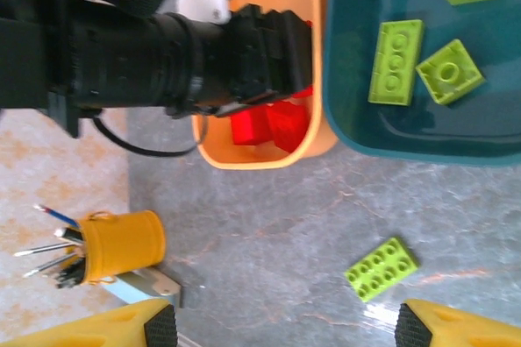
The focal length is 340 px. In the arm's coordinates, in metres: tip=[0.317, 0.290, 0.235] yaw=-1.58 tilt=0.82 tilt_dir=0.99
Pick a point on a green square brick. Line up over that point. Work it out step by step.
Green square brick: at (451, 74)
Spot straight below the gripper: (480, 222)
Offset right in the image ≈ -0.015 m
Offset up in the image ≈ 0.107 m
Image right, in the arm's axes = (cos(yaw), sin(yaw)) = (cos(-1.58), sin(-1.58)) = (-0.009, -1.000)
Image up, in the arm's axes = (-sin(yaw), cos(yaw)) = (1.000, -0.009)
Move = offset right * image right + offset up * image up = -0.015 * (-0.009, -1.000) + 0.107 * (1.000, -0.009) = (0.107, 0.014) m
New position = tip + move = (0.317, 0.290) + (0.107, 0.014) = (0.424, 0.304) m
Length of the move = sqrt(0.107^2 + 0.014^2) = 0.108 m
Lined up already (within 0.02 m)? 0.108 >= 0.02, so no
